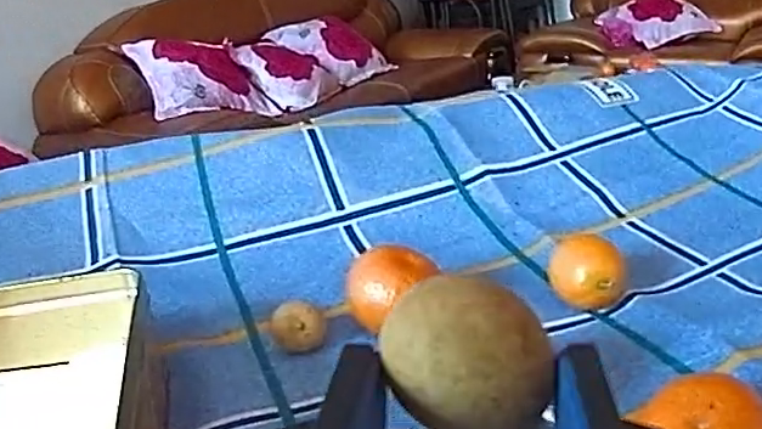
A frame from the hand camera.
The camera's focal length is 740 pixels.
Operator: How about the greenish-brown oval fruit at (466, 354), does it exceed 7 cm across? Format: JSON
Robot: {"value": false}
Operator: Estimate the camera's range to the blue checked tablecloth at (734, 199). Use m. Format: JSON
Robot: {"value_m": 0.452}
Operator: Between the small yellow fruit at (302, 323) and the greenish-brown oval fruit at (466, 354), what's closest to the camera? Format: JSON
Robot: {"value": "greenish-brown oval fruit"}
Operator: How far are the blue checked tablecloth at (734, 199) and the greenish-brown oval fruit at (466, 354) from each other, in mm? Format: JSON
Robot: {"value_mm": 382}
